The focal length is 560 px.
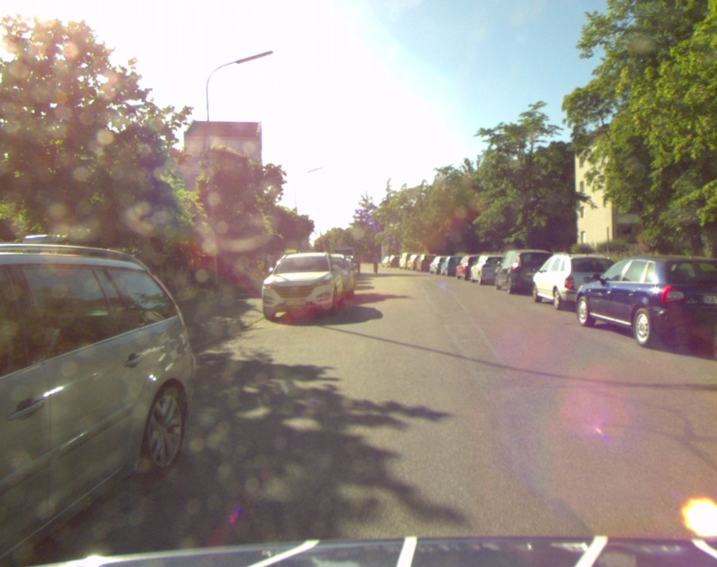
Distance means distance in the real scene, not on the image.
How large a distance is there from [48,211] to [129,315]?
11.2 m

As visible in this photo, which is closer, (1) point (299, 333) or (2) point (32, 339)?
(2) point (32, 339)

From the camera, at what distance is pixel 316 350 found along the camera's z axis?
9914 mm

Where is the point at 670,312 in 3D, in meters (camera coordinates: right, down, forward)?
(4.45, 0.41, 7.56)

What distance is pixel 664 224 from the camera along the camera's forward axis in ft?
83.4

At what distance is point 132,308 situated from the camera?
4297mm

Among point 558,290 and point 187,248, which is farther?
point 187,248

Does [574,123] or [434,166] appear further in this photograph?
[434,166]

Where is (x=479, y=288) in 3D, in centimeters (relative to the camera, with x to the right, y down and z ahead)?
(504, 19, 2240)

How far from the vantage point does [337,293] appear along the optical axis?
15714 mm

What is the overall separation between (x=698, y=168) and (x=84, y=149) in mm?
22010

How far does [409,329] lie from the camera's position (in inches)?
434

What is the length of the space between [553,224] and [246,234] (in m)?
49.9

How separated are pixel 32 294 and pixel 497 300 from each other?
15.1 m

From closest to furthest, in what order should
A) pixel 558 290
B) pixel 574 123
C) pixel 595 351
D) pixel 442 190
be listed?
1. pixel 595 351
2. pixel 558 290
3. pixel 574 123
4. pixel 442 190

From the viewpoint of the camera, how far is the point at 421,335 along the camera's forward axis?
1032cm

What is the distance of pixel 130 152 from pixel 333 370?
904 cm

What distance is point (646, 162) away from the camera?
26843 mm

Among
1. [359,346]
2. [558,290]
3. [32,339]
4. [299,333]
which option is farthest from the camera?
[558,290]

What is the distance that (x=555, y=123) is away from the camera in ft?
139

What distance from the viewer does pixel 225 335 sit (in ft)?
40.7

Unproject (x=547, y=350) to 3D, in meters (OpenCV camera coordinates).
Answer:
(2.97, 1.03, 8.48)

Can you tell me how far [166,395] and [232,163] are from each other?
26853 mm
